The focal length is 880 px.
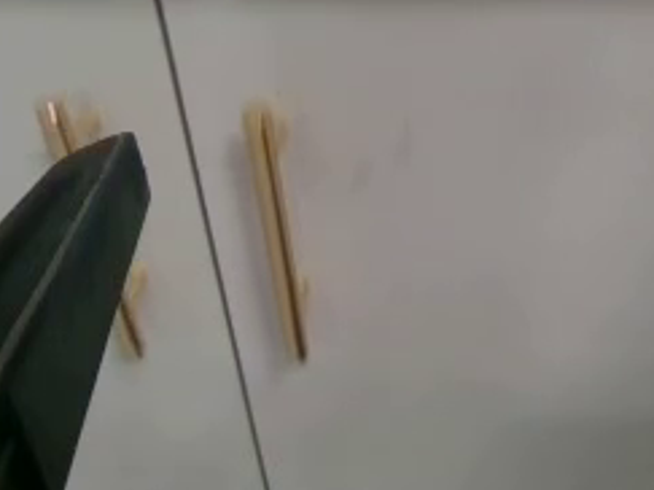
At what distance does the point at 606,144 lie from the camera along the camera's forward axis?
342 mm

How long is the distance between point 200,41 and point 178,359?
8.45 inches

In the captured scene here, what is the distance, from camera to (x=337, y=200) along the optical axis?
383mm

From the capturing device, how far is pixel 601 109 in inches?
12.99

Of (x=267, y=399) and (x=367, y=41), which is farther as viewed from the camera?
(x=267, y=399)

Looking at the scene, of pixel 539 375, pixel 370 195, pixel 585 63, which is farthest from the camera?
pixel 539 375

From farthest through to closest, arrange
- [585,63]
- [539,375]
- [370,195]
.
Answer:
1. [539,375]
2. [370,195]
3. [585,63]

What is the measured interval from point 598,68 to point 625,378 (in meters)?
0.207

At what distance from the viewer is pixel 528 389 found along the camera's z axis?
47.4cm

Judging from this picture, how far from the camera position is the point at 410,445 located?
530mm

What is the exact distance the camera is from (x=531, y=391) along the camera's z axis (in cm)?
47.6

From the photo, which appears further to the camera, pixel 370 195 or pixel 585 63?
pixel 370 195

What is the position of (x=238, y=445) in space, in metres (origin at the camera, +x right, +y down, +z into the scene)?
(-0.053, 0.123, 0.549)

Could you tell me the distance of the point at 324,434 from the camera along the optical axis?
0.530 meters

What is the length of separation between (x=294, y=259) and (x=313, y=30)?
0.127 meters

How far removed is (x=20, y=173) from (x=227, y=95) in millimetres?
109

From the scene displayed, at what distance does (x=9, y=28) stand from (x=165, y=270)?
0.469ft

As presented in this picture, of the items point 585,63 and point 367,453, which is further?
point 367,453

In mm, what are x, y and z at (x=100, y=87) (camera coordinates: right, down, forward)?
(-89, -63, 350)

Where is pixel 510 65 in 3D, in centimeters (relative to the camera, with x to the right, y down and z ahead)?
(6.9, -6.8, 32.0)

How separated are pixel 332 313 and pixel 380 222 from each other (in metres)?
0.073

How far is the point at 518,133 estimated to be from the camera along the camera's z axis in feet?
1.128

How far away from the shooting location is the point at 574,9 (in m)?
0.299
